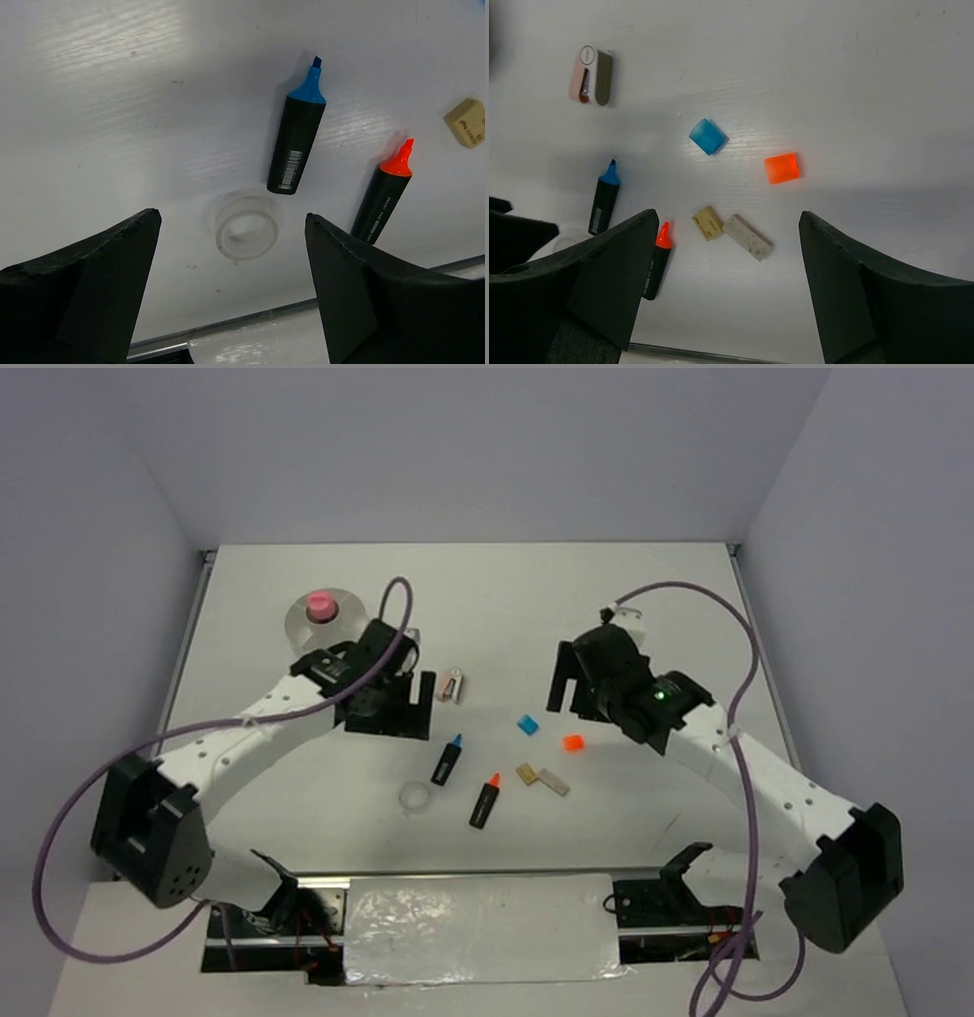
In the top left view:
The overall length of the blue-capped marker at column 295, row 139 works out to 9.8 cm.
The breadth of the blue-capped marker at column 295, row 139 is about 2.6 cm.
The depth at the blue-capped marker at column 295, row 139 is 20.7 cm.
